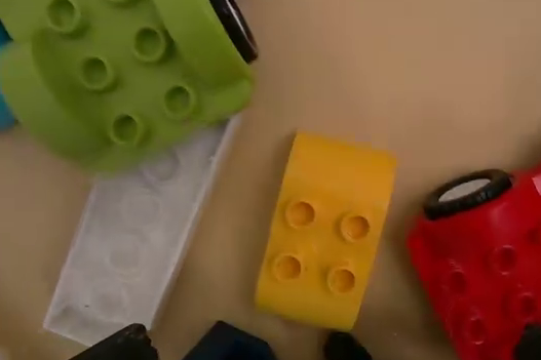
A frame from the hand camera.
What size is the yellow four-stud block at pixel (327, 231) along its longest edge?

Approx. 5.8 cm

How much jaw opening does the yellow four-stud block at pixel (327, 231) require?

Approx. 3.2 cm

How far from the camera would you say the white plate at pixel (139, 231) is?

Approx. 12.7 cm

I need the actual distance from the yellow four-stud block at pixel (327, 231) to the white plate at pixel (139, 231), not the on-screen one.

Approx. 6.1 cm

